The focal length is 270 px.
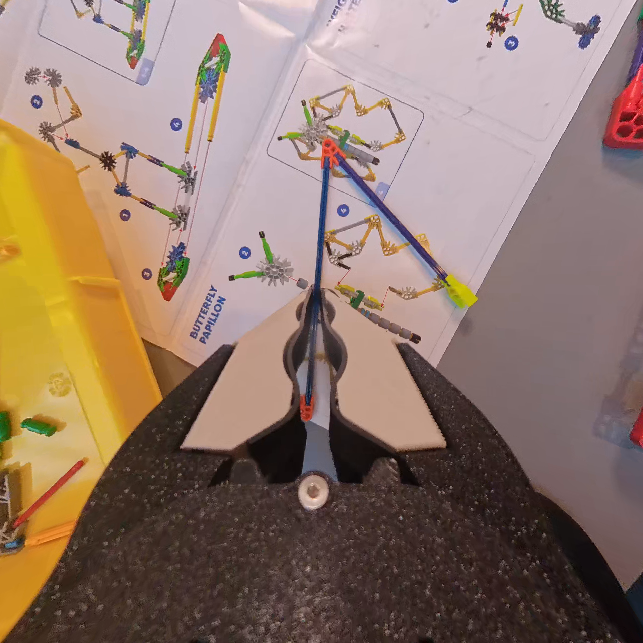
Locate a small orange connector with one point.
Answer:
[306,408]

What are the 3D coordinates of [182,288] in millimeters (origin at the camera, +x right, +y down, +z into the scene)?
(-81, -19, 158)

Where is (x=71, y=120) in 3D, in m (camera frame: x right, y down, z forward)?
(-0.142, -0.114, 0.153)

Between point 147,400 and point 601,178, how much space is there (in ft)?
0.839

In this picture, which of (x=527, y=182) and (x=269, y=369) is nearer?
(x=269, y=369)

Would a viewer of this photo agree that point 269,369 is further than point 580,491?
No

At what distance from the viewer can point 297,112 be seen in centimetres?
14.7

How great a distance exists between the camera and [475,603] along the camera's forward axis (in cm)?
4.0

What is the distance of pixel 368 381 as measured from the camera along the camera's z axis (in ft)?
0.269

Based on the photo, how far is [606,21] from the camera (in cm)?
13.5

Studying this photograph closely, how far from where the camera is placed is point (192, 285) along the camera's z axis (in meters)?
0.157

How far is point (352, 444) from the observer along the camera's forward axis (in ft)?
0.234

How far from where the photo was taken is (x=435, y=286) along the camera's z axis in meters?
0.150

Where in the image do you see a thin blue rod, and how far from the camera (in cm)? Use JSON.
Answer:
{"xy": [322, 226], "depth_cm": 14.9}

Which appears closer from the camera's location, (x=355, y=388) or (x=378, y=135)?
(x=355, y=388)

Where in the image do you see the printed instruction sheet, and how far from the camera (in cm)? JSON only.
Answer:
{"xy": [243, 195], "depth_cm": 15.2}

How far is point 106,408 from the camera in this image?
11.1cm

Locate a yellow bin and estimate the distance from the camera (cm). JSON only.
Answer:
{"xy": [52, 278], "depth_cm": 10.9}

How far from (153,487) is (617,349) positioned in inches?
8.53

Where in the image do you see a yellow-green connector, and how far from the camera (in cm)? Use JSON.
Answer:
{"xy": [460, 291], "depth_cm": 14.5}

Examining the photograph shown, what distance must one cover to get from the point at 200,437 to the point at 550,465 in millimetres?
190

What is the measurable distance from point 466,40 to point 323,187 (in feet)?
0.341
